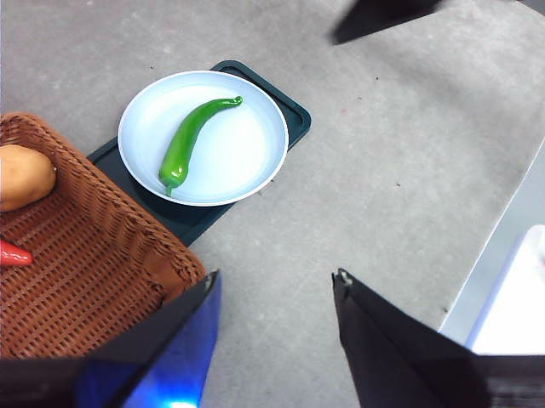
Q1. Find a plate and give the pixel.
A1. column 247, row 161

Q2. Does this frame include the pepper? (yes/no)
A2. yes

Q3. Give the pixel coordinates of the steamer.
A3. can't see any steamer

